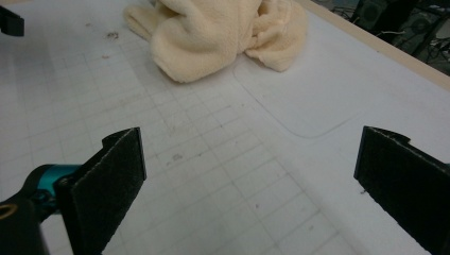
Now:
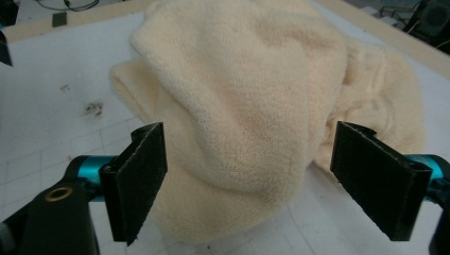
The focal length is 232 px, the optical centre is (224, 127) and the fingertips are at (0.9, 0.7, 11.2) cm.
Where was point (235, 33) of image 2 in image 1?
out of view
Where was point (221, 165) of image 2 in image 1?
[197, 32]
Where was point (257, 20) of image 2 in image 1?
out of view
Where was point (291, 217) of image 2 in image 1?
[234, 77]
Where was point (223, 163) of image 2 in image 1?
[198, 30]
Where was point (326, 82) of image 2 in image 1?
[249, 3]
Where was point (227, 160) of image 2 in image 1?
[199, 29]
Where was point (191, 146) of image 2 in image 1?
[181, 31]
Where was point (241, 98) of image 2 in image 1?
[205, 4]
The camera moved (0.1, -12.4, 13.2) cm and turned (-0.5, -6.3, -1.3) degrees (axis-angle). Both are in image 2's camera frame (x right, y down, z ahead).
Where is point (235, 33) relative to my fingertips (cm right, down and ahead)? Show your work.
Match in image 1: out of view, so can't triangulate
Depth ≈ 13.3 cm
Right of the camera = (x - centre x) × depth / focal length = (235 - 224) × 13.3 / 232 = 0.6 cm
Down from the camera = (y - centre y) × depth / focal length = (33 - 127) × 13.3 / 232 = -5.4 cm
From the fingertips = (right, down, depth) - fingertips = (0.6, -5.4, 13.3) - (0.9, 0.7, 11.2) = (-0.3, -6.1, 2.1) cm
Between the fingers? no
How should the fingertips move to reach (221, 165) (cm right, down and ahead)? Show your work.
Match in image 1: (197, 32)
Lens distortion: small
Corrected for the turn = (197, 32) rotated by (0.5, 6.3, 1.3) degrees = (225, 30)
Disparity in y = 30 - 165 = -135 px
Pixels from centre = 30 - 127 = -97 px
Depth = (focal length × move down - pixels from centre × move ahead) / disparity = (232 × (-12.4) - (-97) × 13.2) / (-135) = (-2876.8 - (-1280.4)) / (-135) = -1596.4 / (-135) = 11.8 cm
Right of the camera = (x - centre x) × depth / focal length = (221 - 224) × 11.8 / 232 = -0.2 cm
Down from the camera = (y - centre y) × depth / focal length = (165 - 127) × 11.8 / 232 = 1.9 cm
From the fingertips = (right, down, depth) - fingertips = (-0.2, 1.9, 11.8) - (0.9, 0.7, 11.2) = (-1.1, 1.2, 0.6) cm
Between the fingers? maybe
